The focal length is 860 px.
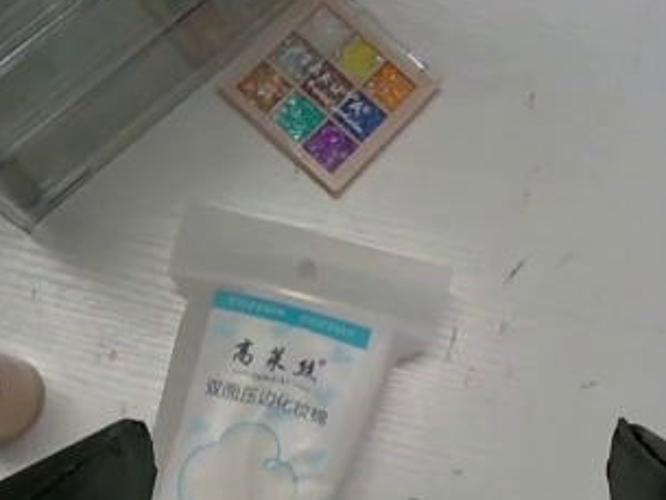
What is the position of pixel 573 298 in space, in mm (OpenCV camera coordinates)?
(107, 21, 375)

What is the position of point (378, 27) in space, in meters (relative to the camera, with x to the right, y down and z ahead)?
(0.022, -0.099, 0.397)

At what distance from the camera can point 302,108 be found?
0.389 metres

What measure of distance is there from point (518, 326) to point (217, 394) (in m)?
0.137

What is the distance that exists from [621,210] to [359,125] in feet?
0.409

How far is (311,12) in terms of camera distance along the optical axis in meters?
0.397

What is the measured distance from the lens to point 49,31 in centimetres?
28.0

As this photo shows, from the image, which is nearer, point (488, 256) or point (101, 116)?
point (101, 116)

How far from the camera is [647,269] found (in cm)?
37.9

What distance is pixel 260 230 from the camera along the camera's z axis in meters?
0.370

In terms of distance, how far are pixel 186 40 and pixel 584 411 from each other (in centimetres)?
22.5

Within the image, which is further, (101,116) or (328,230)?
(328,230)

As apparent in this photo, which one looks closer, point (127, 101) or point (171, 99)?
point (127, 101)

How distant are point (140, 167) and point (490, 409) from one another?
0.183m

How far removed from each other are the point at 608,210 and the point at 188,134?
189mm

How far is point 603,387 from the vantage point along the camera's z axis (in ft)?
1.202

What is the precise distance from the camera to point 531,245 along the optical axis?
0.379 metres

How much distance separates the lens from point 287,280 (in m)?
0.361

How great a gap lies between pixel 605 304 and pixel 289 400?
0.154 m

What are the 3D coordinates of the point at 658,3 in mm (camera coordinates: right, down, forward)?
(155, -117, 407)

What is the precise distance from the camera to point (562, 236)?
38.1 centimetres
